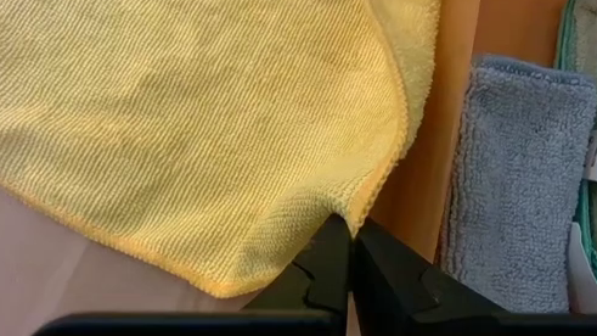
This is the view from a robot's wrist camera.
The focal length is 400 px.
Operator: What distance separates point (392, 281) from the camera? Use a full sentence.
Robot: The camera sees point (392, 281) at a depth of 6.7 centimeters.
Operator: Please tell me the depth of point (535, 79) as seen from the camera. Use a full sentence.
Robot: Point (535, 79) has a depth from the camera of 15.5 centimeters.
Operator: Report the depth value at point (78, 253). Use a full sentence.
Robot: The estimated depth of point (78, 253) from the camera is 17.0 centimeters.
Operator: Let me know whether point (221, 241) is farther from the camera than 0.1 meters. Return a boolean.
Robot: true
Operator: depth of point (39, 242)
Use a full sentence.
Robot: Point (39, 242) has a depth from the camera of 16.9 centimeters.
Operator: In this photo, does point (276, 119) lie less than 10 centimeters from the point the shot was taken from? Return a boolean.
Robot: false
